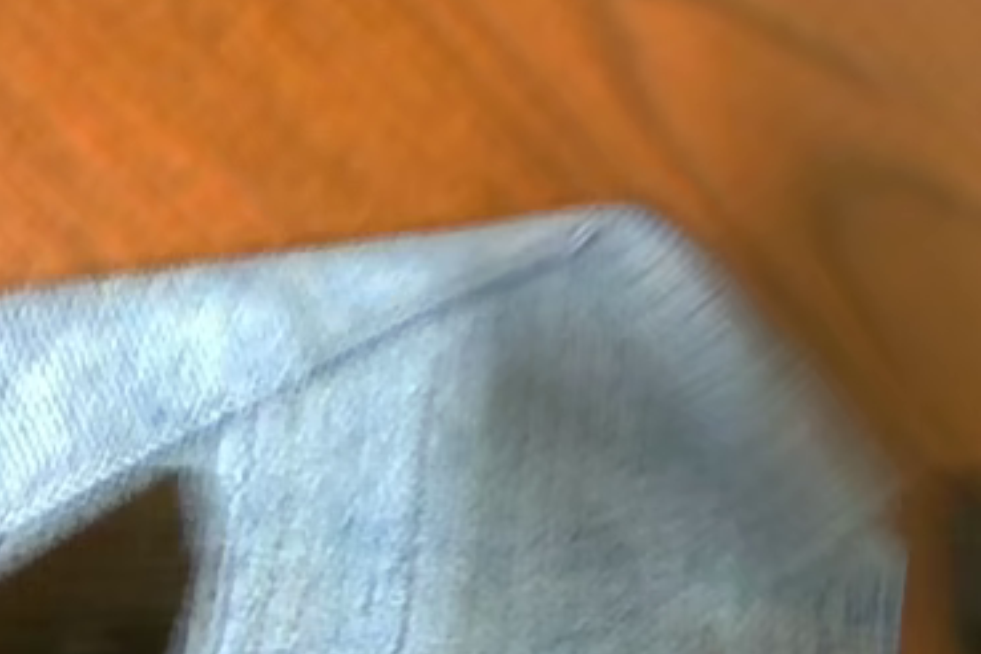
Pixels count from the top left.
[request] you're the gripper. is the cloth @ (541,503) less than 5 centimetres from your fingertips?
[reply] No
